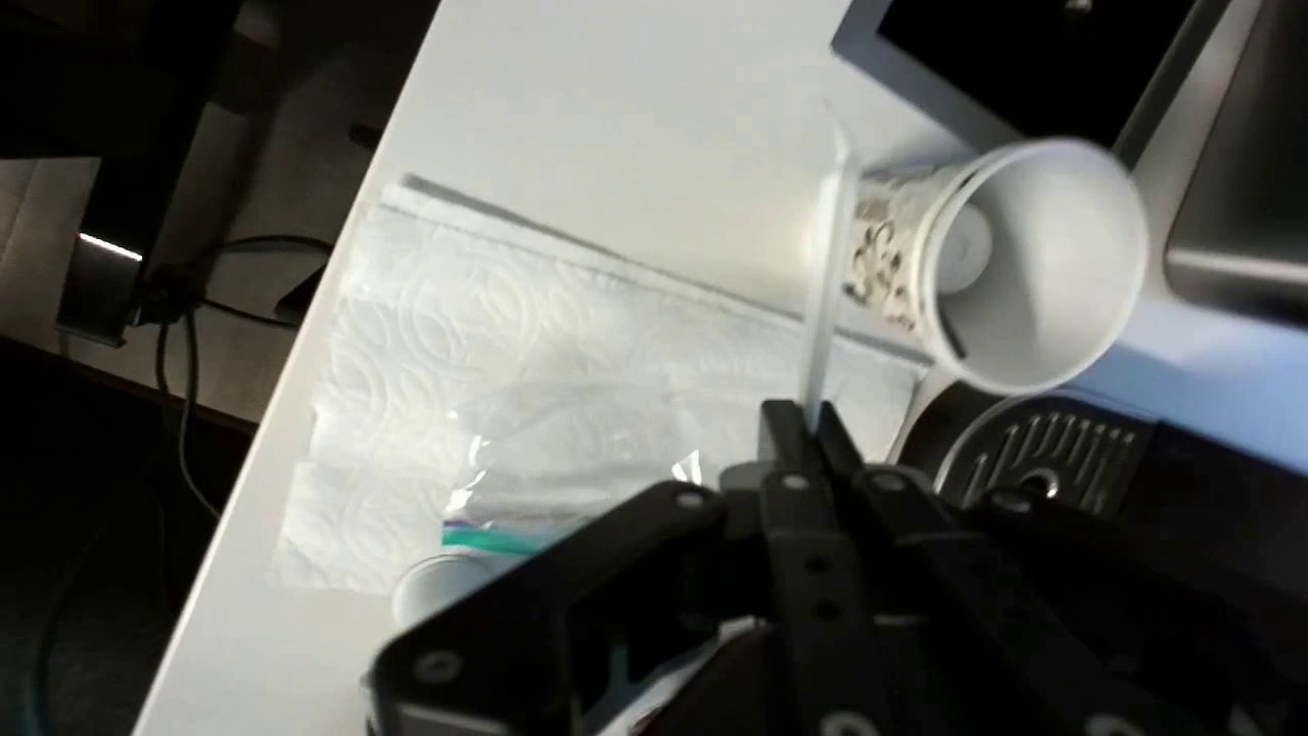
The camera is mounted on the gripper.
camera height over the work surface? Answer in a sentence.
The camera is 33.5 cm above the work surface.
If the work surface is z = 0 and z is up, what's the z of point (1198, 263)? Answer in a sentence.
Relative to the work surface, the height of point (1198, 263) is 2.3 cm.
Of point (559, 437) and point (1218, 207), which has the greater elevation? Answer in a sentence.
The one that's higher is point (1218, 207).
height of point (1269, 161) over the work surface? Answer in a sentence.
Point (1269, 161) is 3.9 cm above the work surface.
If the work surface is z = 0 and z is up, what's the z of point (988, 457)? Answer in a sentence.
Relative to the work surface, the height of point (988, 457) is 3.3 cm.
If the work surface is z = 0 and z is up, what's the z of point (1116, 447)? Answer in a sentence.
Measured up from the work surface, point (1116, 447) is at 3.7 cm.
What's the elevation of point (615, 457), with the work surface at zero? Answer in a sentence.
Measured up from the work surface, point (615, 457) is at 0.0 cm.
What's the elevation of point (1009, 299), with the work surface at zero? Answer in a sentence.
Relative to the work surface, the height of point (1009, 299) is 5.8 cm.
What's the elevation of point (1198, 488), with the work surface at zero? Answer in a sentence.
Point (1198, 488) is 4.0 cm above the work surface.
